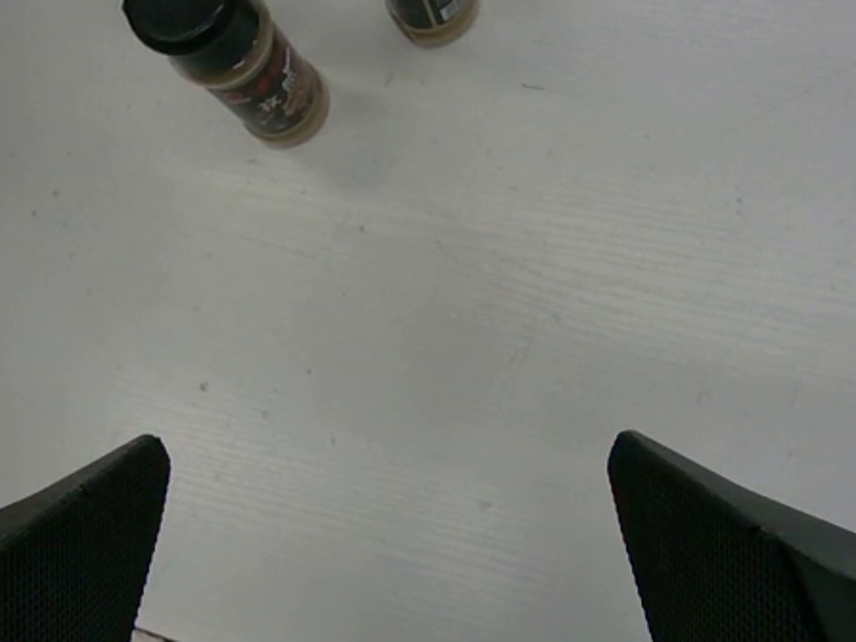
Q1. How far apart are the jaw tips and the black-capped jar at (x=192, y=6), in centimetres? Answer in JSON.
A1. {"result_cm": 16.4}

